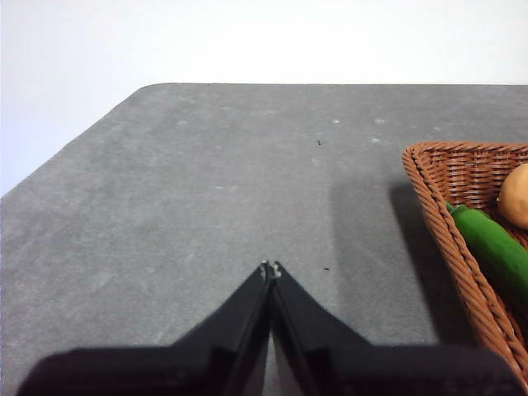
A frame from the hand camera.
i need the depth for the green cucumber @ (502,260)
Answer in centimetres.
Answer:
About 25.4 cm
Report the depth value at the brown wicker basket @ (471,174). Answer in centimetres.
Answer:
About 35.1 cm
